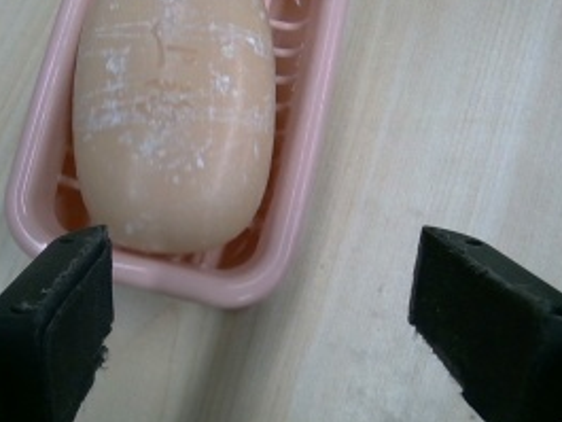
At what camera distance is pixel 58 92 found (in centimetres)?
13.2

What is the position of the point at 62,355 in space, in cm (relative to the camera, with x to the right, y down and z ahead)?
(-3.4, 2.3, 6.8)

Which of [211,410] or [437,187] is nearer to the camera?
[211,410]

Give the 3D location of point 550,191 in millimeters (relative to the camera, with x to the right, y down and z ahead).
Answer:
(95, -7, 177)

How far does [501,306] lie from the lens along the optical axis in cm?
7.8

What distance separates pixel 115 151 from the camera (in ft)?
0.38

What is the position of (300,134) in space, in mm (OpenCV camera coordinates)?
(5, -22, 136)

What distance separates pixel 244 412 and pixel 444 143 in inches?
4.64

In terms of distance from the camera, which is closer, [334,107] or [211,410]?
[211,410]

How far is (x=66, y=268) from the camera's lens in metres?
0.07

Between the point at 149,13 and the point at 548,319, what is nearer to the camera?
the point at 548,319

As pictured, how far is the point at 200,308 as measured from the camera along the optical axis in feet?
0.51

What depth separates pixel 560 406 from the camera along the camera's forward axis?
0.07 m

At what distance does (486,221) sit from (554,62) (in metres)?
0.07

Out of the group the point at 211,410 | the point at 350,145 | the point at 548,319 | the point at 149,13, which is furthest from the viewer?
the point at 350,145

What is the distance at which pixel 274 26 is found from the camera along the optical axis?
0.16m

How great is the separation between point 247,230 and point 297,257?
33mm

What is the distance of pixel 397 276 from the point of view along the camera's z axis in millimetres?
165

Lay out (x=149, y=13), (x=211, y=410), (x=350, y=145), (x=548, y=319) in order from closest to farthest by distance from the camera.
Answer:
(x=548, y=319) < (x=149, y=13) < (x=211, y=410) < (x=350, y=145)

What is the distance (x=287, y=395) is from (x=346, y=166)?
82 mm

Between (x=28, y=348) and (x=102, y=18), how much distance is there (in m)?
0.10

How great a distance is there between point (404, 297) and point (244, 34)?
0.331 feet

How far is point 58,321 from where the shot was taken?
6.6 cm
